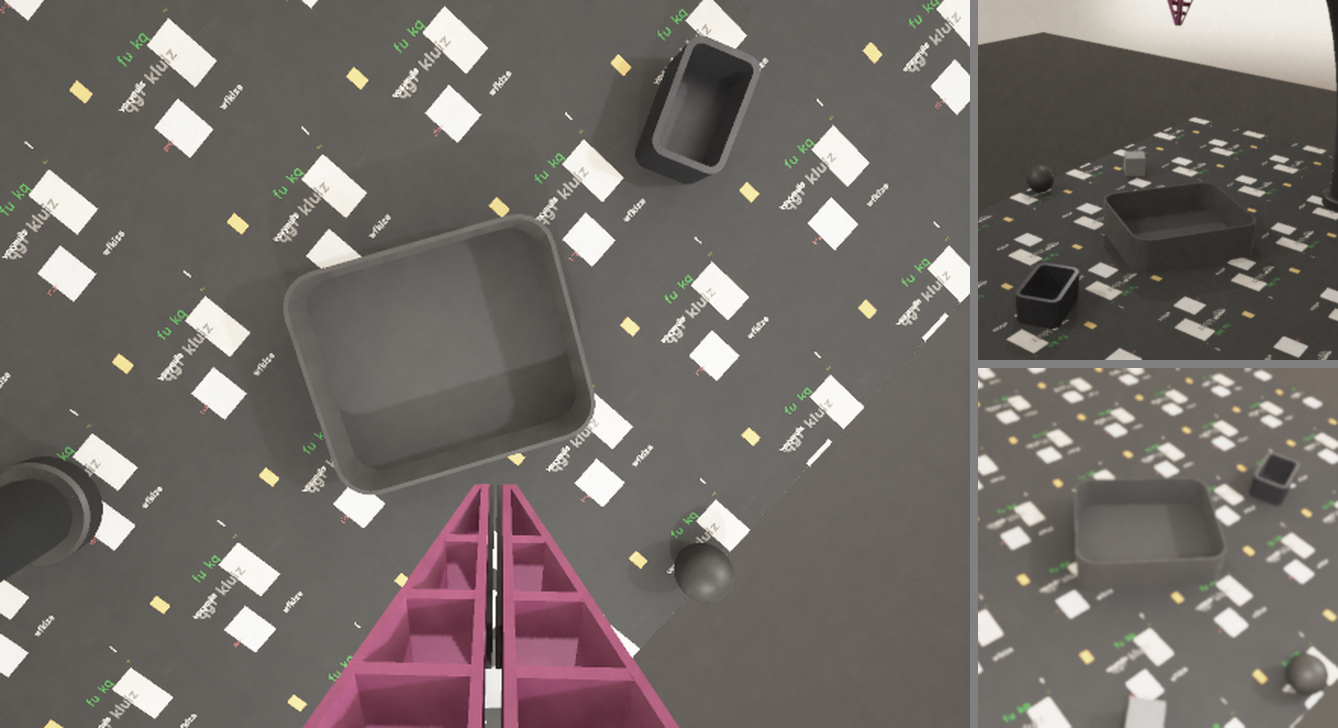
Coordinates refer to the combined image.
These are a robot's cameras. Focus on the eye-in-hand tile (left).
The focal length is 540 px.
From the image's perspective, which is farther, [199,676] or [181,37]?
[199,676]

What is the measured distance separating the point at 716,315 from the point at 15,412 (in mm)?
613

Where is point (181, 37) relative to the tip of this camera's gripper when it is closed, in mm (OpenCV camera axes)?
(-245, -294, 309)

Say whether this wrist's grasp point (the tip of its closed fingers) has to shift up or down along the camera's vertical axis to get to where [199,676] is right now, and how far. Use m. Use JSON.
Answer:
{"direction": "down", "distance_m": 0.256}

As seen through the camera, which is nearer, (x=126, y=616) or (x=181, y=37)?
(x=181, y=37)

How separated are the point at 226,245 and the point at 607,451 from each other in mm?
378

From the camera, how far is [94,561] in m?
0.481

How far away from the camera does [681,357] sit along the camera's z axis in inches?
19.22

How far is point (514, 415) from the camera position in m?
0.483

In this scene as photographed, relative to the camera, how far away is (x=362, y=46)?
44.1 cm

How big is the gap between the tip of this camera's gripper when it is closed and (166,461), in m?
0.451

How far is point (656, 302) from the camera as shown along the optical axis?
481 mm

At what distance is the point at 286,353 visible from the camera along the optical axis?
1.536 ft

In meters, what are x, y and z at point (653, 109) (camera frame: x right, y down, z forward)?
(0.140, -0.212, 0.453)

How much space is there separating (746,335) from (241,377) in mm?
449

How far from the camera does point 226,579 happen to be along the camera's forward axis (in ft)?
1.606

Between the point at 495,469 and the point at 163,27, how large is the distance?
45.5 centimetres

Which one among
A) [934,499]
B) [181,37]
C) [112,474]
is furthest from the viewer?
[934,499]

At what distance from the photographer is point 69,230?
1.462 feet

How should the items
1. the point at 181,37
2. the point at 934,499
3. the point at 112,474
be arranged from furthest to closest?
the point at 934,499 → the point at 112,474 → the point at 181,37

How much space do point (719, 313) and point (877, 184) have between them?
6.96 inches

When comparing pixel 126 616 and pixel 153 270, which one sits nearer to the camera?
pixel 153 270

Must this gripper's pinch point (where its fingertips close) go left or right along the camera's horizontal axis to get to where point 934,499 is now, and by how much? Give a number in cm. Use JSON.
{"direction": "right", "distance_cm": 127.1}

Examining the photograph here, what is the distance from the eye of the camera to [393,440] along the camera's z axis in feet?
1.573

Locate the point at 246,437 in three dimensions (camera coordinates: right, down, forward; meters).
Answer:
(-0.209, 0.064, 0.475)

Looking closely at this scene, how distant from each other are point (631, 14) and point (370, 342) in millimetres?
350

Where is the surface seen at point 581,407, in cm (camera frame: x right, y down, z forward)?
(8.2, 3.7, 45.9)
